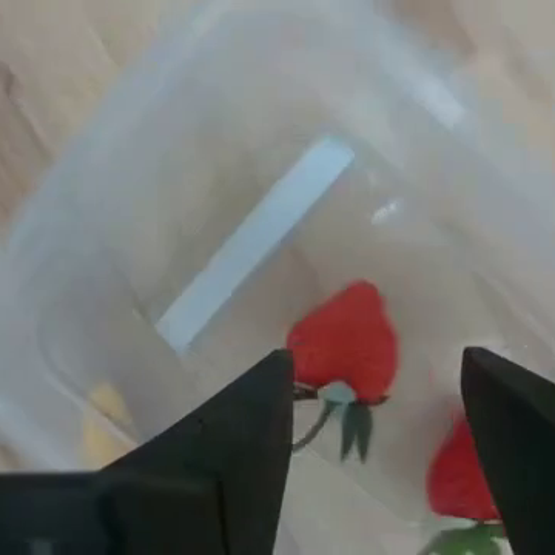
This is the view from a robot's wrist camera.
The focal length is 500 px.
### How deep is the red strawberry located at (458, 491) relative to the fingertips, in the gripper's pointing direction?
Roughly 0.8 inches.

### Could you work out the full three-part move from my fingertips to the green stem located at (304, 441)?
Left: 0.8 inches, down: 2.2 inches and forward: 1.7 inches.

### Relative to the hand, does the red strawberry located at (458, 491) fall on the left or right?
Right.

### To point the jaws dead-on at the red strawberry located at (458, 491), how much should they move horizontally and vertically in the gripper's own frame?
Right: 1.1 inches and down: 2.1 inches.

